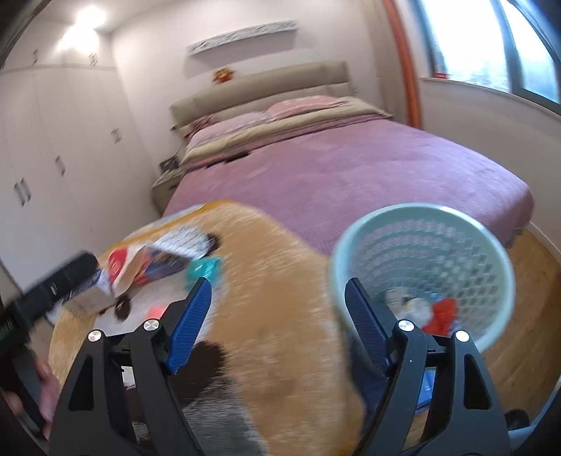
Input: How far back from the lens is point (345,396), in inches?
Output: 6.1 in.
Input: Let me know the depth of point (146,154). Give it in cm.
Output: 201.9 cm.
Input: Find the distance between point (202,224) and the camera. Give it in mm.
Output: 366 mm.
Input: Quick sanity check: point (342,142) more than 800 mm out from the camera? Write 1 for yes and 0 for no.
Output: 1
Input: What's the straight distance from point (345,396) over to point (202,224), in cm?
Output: 33.7 cm.
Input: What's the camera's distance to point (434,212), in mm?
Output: 294 mm.
